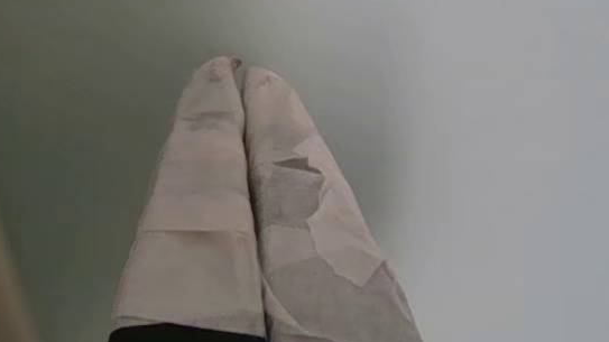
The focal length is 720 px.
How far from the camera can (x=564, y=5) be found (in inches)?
7.07

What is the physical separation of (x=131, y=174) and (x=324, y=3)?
0.059 metres

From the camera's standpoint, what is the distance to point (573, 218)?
19.9 centimetres

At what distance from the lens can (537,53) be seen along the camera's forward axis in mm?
183

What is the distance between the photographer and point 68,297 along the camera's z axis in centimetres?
17.6

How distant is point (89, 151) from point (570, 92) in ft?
0.384

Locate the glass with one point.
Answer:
[569,2]

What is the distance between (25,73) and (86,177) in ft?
0.094

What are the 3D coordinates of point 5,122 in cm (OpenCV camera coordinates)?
(-6.8, -1.1, 15.5)

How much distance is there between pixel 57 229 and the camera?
168 mm

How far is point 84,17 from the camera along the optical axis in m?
0.150

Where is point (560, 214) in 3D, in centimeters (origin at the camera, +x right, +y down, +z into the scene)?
(6.3, 1.1, 19.8)

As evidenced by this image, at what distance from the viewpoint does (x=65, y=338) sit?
0.179m

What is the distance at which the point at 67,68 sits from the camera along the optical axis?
0.505ft
